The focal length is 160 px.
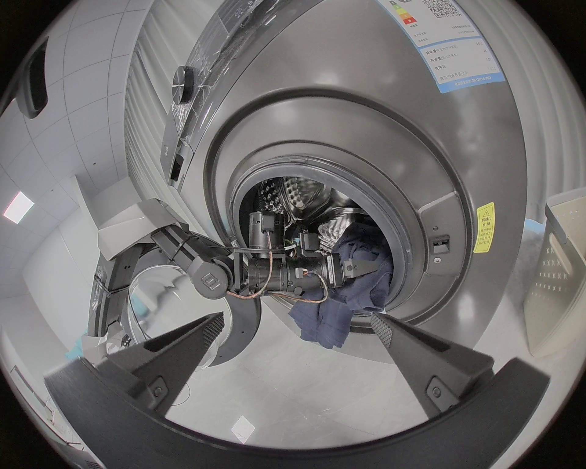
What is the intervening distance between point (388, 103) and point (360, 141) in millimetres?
41

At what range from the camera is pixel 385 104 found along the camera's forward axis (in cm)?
9.0

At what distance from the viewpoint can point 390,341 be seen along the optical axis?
0.233 feet

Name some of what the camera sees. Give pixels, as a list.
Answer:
- white panelled ceiling (73, 67)

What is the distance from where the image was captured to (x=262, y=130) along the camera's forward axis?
0.163 m

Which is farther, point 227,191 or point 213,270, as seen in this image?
point 227,191

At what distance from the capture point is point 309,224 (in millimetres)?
613

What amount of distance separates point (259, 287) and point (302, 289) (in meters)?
0.060

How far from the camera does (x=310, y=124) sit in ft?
0.442

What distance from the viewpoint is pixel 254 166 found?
200mm

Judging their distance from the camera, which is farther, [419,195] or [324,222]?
[324,222]

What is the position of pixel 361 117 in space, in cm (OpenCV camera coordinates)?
(5.6, -9.9, 10.8)

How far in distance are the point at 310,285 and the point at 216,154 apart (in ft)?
0.814

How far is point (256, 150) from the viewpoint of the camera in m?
0.186

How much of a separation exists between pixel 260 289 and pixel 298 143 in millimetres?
186

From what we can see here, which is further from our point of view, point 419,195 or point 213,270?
point 213,270

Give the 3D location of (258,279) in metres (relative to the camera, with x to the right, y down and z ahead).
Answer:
(-0.047, 0.060, 0.206)

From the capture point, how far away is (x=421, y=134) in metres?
0.089
